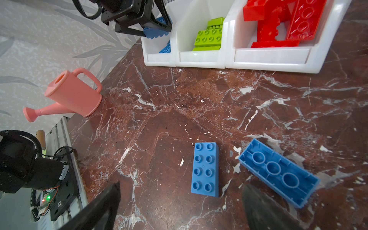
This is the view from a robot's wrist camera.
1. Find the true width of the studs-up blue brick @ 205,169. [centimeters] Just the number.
3.4
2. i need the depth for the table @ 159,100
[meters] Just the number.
0.316
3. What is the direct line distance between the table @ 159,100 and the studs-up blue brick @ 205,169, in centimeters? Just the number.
19.4
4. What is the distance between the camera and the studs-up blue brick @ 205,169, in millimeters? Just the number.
173
